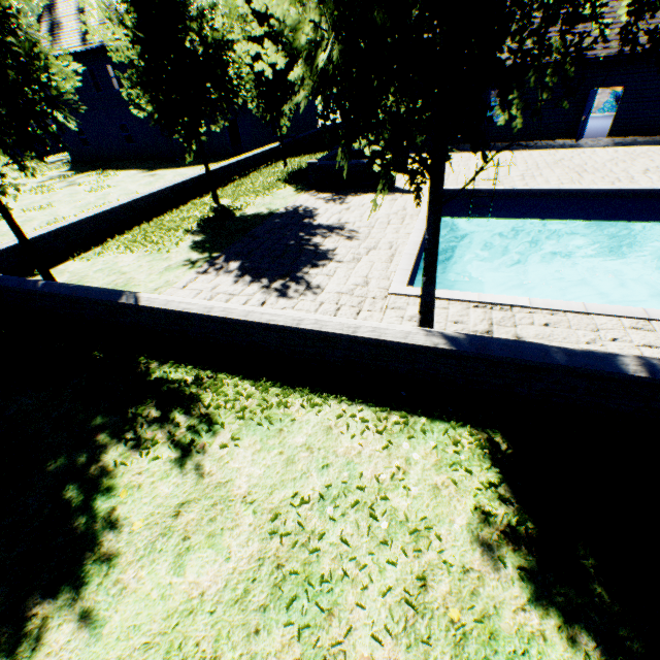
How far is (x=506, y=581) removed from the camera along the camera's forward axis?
2770 mm

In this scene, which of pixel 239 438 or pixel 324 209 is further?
pixel 324 209

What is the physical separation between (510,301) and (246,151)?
23845 millimetres

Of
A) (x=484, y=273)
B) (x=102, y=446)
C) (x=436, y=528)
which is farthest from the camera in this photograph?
(x=484, y=273)

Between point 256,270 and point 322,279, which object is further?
point 256,270

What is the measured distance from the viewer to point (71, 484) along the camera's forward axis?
3844 millimetres

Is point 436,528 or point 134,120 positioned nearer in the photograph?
point 436,528

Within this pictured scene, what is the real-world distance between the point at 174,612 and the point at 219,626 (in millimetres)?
423

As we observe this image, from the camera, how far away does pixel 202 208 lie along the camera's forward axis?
12.9 m

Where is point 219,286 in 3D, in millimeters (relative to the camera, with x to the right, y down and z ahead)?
(-2535, -1002, 7547)

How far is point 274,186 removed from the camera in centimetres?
1490

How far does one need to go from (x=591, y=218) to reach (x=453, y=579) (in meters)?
13.0

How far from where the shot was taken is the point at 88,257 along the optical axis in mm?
9742

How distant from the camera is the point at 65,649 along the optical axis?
266 cm

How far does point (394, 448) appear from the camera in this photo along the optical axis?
12.7 ft

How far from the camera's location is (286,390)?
4.75 metres

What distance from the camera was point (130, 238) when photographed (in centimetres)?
1067

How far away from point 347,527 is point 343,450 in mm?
848

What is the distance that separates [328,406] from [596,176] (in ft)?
45.3

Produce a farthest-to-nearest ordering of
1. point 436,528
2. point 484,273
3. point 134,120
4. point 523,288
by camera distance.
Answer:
point 134,120, point 484,273, point 523,288, point 436,528

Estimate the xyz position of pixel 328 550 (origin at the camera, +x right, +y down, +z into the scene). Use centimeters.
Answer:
(-1, 205, 307)

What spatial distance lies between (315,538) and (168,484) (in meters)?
1.80

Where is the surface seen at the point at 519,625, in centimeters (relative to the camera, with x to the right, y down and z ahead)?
(146, 228, 254)
